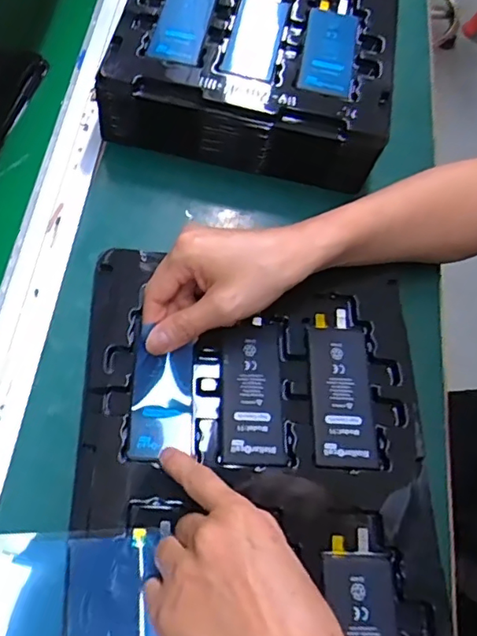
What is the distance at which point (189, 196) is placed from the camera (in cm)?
46.7

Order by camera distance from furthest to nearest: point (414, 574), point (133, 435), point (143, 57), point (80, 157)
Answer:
point (414, 574) > point (80, 157) > point (143, 57) > point (133, 435)

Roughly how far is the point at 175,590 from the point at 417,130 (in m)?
0.401

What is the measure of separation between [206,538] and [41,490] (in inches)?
5.44

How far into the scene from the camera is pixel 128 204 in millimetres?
459

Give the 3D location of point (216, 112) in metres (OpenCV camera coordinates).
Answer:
(-0.018, -0.161, 0.416)

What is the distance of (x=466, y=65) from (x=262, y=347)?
4.740 feet

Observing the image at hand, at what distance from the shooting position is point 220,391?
39.1 cm

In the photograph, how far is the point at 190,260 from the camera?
1.140 feet

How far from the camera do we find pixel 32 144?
468 mm

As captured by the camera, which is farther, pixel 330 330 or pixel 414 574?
pixel 414 574

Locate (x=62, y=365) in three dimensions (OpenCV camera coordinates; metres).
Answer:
(-0.133, 0.035, 0.404)

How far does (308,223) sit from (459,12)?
137.9cm

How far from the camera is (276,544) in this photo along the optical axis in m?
0.288

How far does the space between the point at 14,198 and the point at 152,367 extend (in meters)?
0.200

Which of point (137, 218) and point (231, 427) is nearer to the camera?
point (231, 427)

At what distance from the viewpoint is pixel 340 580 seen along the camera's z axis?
362 mm

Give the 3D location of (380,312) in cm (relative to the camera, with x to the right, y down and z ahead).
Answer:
(10.4, -0.6, 42.6)

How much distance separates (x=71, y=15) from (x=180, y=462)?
18.74 inches

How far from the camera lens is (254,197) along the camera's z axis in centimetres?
47.7

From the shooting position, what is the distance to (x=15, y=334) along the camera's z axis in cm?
40.1

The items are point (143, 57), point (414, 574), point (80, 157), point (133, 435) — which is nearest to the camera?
point (133, 435)
